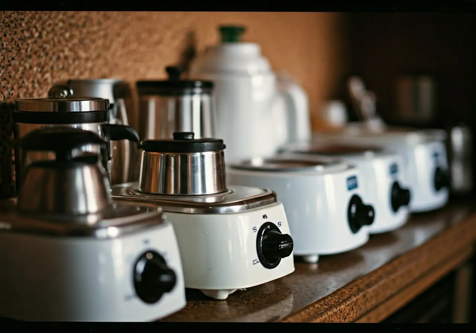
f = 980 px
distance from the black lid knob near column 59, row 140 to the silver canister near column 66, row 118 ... 12.8 centimetres.
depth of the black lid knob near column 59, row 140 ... 105.1 centimetres.
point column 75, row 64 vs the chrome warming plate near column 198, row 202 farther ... Point column 75, row 64.
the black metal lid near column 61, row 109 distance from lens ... 117.7 centimetres.
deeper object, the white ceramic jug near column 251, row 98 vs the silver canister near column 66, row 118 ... The white ceramic jug.
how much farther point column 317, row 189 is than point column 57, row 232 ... 35.0 centimetres.
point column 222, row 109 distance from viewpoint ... 155.7 centimetres.
